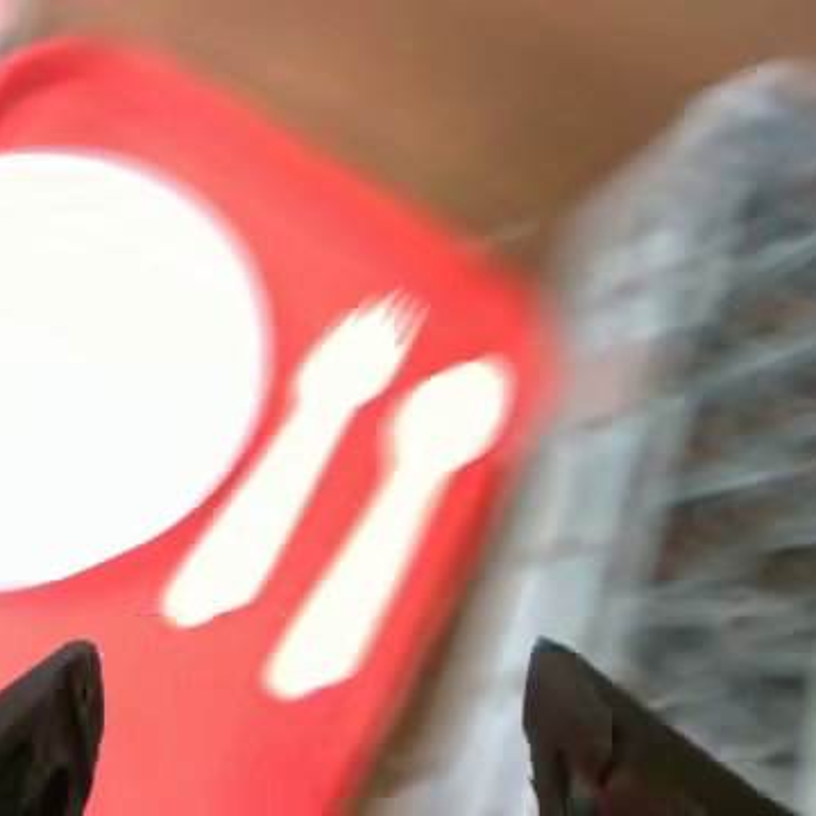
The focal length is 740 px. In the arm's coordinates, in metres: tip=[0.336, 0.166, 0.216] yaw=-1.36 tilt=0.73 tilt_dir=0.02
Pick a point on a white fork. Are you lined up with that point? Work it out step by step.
White fork: at (289, 477)
Spot straight below the gripper: (225, 638)
Offset right in the picture ≈ 0.025 m
Offset up in the picture ≈ 0.068 m
Picture right, in the arm's axes = (cos(yaw), sin(yaw)) = (cos(-1.36), sin(-1.36)) = (0.209, -0.978)
Picture up, in the arm's axes = (-sin(yaw), cos(yaw)) = (0.978, 0.209)
Move = offset right × picture right + offset up × picture up = 0.025 × (0.209, -0.978) + 0.068 × (0.978, 0.209) = (0.072, -0.010) m
Goal = tip + move = (0.336, 0.166) + (0.072, -0.010) = (0.408, 0.156) m
Distance to move = √(0.072² + (-0.010)²) = 0.073 m
Lined up (within 0.02 m)? 0.073 ≥ 0.02, so no
